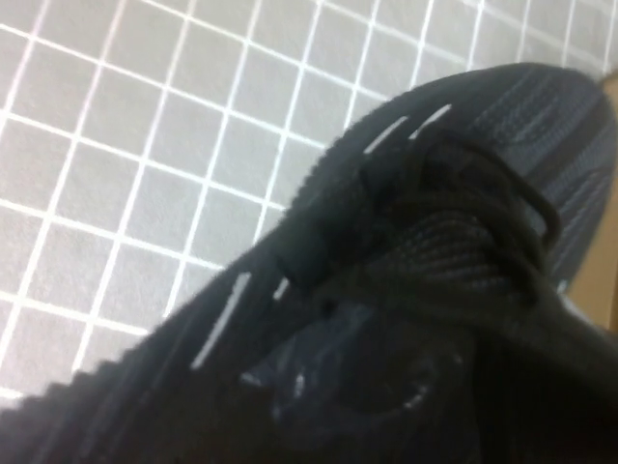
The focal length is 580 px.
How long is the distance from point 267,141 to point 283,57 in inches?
2.35

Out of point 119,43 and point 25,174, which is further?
point 119,43

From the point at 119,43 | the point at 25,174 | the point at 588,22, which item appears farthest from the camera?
the point at 588,22

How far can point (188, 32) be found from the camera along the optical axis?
372 mm

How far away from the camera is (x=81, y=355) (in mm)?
329

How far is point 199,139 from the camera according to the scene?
1.197 ft

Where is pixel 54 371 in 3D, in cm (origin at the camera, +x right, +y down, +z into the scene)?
(-13.6, 7.4, 32.4)

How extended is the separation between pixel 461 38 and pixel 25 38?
29.9 centimetres

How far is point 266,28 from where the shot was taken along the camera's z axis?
389 millimetres

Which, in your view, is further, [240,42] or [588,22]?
[588,22]

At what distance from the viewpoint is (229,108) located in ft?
1.226

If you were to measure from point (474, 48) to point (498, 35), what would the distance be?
27 millimetres

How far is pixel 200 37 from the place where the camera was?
37.4 cm

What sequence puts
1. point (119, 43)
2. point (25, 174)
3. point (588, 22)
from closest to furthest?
point (25, 174)
point (119, 43)
point (588, 22)

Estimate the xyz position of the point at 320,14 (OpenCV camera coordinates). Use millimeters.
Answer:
(13, -154, 403)

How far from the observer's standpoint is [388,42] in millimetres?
417

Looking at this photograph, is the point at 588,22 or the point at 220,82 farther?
the point at 588,22

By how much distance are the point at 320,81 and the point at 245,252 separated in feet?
0.424

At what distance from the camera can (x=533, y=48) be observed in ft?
1.510

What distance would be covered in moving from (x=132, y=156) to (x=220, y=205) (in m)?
0.060

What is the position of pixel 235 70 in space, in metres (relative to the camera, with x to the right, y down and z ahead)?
(-0.043, -0.109, 0.378)

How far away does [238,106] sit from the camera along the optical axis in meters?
0.376

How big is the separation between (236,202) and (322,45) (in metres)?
0.127
